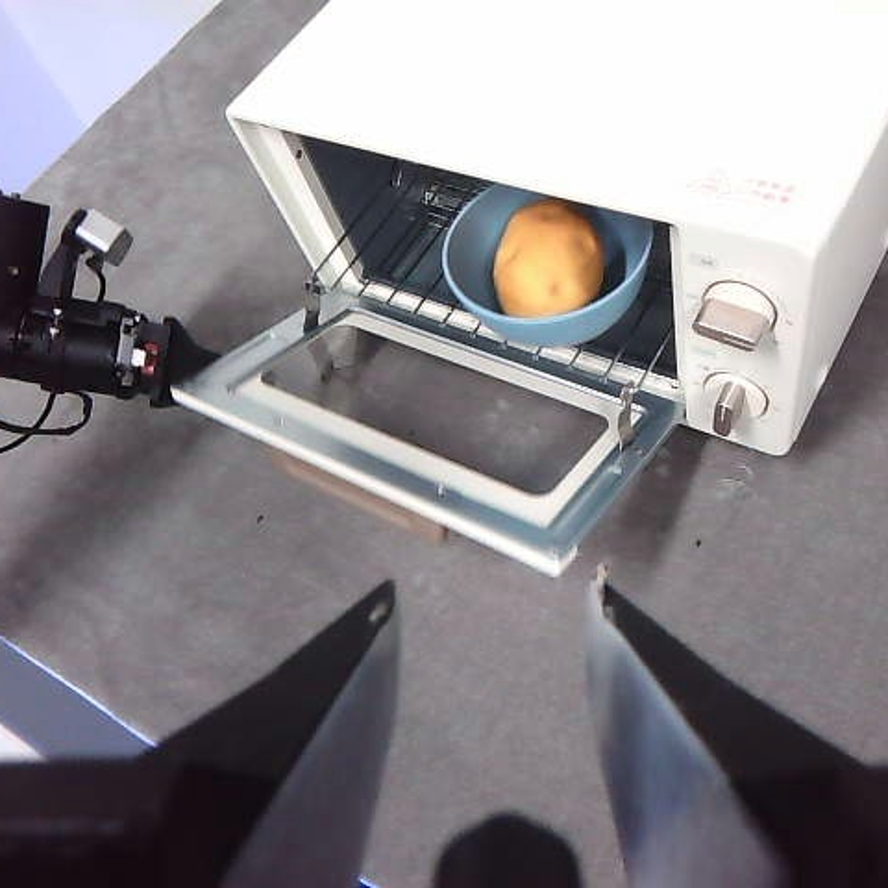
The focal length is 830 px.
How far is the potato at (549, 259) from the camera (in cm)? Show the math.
Actual size ≈ 6.3 cm
Edge pixels: (494, 259), (604, 259)
Size in pixels = 604 − 494 = 110 px
Distance = focal length × actual size ÷ size in pixels = 830 × 6.3 ÷ 110 = 47.5 cm
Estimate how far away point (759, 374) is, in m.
0.445
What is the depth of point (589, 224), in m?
0.482
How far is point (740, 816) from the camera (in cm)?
7.4
